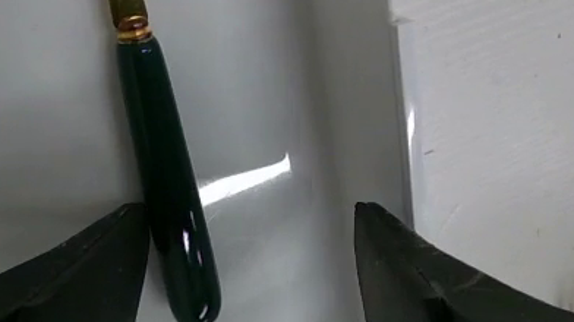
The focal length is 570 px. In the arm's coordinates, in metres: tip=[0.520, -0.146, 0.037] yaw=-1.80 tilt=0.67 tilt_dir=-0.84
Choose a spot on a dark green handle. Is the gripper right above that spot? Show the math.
Dark green handle: at (172, 198)
Where the gripper would land: (227, 193)
Offset right in the image ~ -0.019 m
Offset up in the image ~ 0.007 m
Image right, in the arm's axes = (cos(yaw), sin(yaw)) = (cos(-1.80), sin(-1.80)) = (-0.227, -0.974)
Image up, in the arm's axes = (-sin(yaw), cos(yaw)) = (0.974, -0.227)
Move = offset right * image right + offset up * image up = -0.019 * (-0.227, -0.974) + 0.007 * (0.974, -0.227) = (0.011, 0.017) m
Target = tip + move = (0.520, -0.146) + (0.011, 0.017) = (0.531, -0.129) m
Length of the move = sqrt(0.011**2 + 0.017**2) = 0.02025 m
Lined up (within 0.02 m)? 0.02025 >= 0.02, so no
